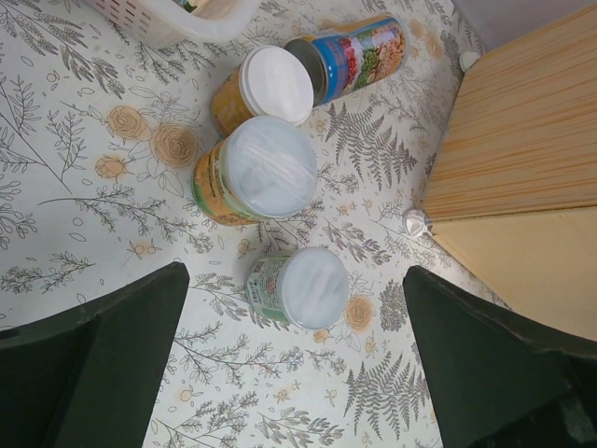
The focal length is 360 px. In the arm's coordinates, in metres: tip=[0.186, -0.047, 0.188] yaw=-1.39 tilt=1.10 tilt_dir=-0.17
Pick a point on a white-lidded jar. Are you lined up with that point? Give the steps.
White-lidded jar: at (293, 287)
Where the gripper would land if lowered vertically: (170, 272)
Offset right in the image ~ 0.076 m
Offset up in the image ~ -0.010 m
Image right, in the arm's axes = (cos(yaw), sin(yaw)) = (cos(-1.39), sin(-1.39)) = (0.180, -0.984)
Image up, in the arm's axes = (-sin(yaw), cos(yaw)) = (0.984, 0.180)
Move = offset right * image right + offset up * image up = 0.076 * (0.180, -0.984) + (-0.010) * (0.984, 0.180) = (0.004, -0.077) m
New position = tip + move = (0.186, -0.047) + (0.004, -0.077) = (0.190, -0.124) m
Distance to move = sqrt(0.004**2 + (-0.077)**2) = 0.077 m
Lined up (within 0.02 m)? 0.077 >= 0.02, so no
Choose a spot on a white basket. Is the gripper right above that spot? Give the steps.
White basket: at (131, 16)
Where the gripper would land if lowered vertically: (170, 272)
Offset right in the image ~ -0.048 m
Offset up in the image ~ 0.182 m
Image right, in the arm's axes = (cos(yaw), sin(yaw)) = (cos(-1.39), sin(-1.39)) = (0.180, -0.984)
Image up, in the arm's axes = (-sin(yaw), cos(yaw)) = (0.984, 0.180)
Move = offset right * image right + offset up * image up = -0.048 * (0.180, -0.984) + 0.182 * (0.984, 0.180) = (0.170, 0.080) m
New position = tip + move = (0.186, -0.047) + (0.170, 0.080) = (0.356, 0.033) m
Distance to move = sqrt(0.170**2 + 0.080**2) = 0.188 m
Lined up (within 0.02 m)? 0.188 >= 0.02, so no
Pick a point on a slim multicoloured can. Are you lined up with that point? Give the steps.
Slim multicoloured can: at (347, 58)
Where the gripper would land if lowered vertically: (170, 272)
Offset right in the image ~ 0.134 m
Offset up in the image ~ 0.201 m
Image right, in the arm's axes = (cos(yaw), sin(yaw)) = (cos(-1.39), sin(-1.39)) = (0.180, -0.984)
Image up, in the arm's axes = (-sin(yaw), cos(yaw)) = (0.984, 0.180)
Move = offset right * image right + offset up * image up = 0.134 * (0.180, -0.984) + 0.201 * (0.984, 0.180) = (0.222, -0.096) m
New position = tip + move = (0.186, -0.047) + (0.222, -0.096) = (0.408, -0.143) m
Distance to move = sqrt(0.222**2 + (-0.096)**2) = 0.242 m
Lined up (within 0.02 m)? 0.242 >= 0.02, so no
